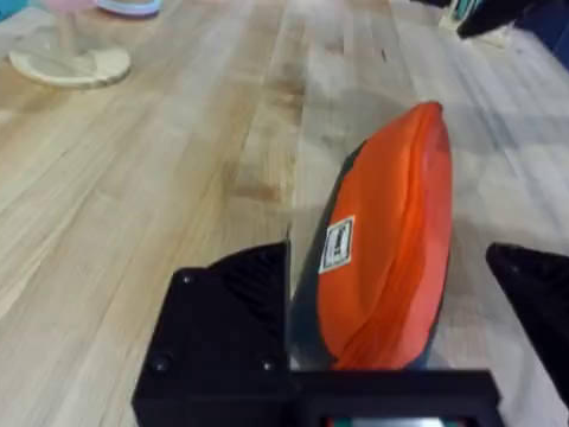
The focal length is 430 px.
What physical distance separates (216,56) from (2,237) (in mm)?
316

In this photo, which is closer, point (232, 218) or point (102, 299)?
point (102, 299)

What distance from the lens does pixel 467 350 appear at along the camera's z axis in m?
0.264

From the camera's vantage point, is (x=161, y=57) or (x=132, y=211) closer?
(x=132, y=211)

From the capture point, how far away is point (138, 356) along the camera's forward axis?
0.219 m

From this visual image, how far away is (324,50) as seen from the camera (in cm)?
57.1

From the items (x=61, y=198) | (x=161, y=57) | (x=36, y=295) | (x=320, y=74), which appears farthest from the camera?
(x=320, y=74)

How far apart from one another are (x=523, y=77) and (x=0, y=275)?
0.719 metres

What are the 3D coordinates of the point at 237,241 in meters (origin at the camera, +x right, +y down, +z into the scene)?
(-0.031, 0.019, 0.290)

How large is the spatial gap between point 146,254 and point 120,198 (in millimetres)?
54

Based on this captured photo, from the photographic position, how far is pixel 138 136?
0.352 metres

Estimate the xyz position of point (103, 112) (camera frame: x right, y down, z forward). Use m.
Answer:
(-0.152, -0.085, 0.367)

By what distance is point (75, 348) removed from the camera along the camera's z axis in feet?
0.708

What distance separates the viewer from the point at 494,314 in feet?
0.952

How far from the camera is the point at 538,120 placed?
55.3 cm

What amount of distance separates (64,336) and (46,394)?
0.030 meters

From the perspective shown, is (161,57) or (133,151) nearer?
(133,151)

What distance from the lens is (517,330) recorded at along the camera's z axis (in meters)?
0.283

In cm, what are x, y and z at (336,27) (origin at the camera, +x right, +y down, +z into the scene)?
(7.7, -27.6, 64.5)

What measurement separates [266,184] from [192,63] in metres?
0.202

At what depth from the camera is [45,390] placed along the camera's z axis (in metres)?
0.199

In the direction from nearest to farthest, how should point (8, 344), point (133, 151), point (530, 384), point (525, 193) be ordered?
point (8, 344) < point (530, 384) < point (133, 151) < point (525, 193)

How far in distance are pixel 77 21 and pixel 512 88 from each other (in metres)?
0.573
